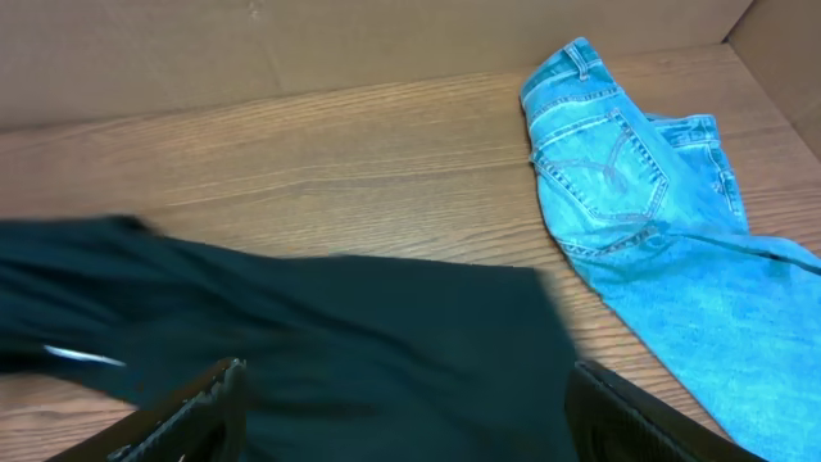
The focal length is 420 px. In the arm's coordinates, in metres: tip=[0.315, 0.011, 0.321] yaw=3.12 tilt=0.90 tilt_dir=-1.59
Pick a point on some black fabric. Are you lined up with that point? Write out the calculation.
Black fabric: pixel (408, 353)
Spot straight below the gripper: (410, 427)
Error right in the image: about -0.001 m
Error up in the image: about 0.067 m
Image right, in the arm's axes = (cos(yaw), sin(yaw)) = (cos(3.12), sin(3.12)) = (-1.000, 0.022)
Image up, in the arm's axes = (-sin(yaw), cos(yaw)) = (-0.022, -1.000)
Move = error right * image right + error up * image up = -0.001 * (-1.000, 0.022) + 0.067 * (-0.022, -1.000) = (0.000, -0.067) m
New position = tip + move = (0.315, 0.011) + (0.000, -0.067) = (0.315, -0.056) m
Length of the move = sqrt(0.000^2 + (-0.067)^2) = 0.067 m
Lined up (within 0.02 m)? 0.067 >= 0.02, so no
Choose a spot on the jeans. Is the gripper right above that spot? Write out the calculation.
Jeans: pixel (711, 288)
Spot straight below the gripper: (410, 427)
Error right in the image: about 0.303 m
Error up in the image: about 0.127 m
Image right, in the arm's axes = (cos(yaw), sin(yaw)) = (cos(3.12), sin(3.12)) = (-1.000, 0.022)
Image up, in the arm's axes = (-sin(yaw), cos(yaw)) = (-0.022, -1.000)
Move = error right * image right + error up * image up = 0.303 * (-1.000, 0.022) + 0.127 * (-0.022, -1.000) = (-0.306, -0.120) m
New position = tip + move = (0.315, 0.011) + (-0.306, -0.120) = (0.009, -0.109) m
Length of the move = sqrt((-0.306)^2 + (-0.120)^2) = 0.329 m
Lined up (within 0.02 m)? 0.329 >= 0.02, so no
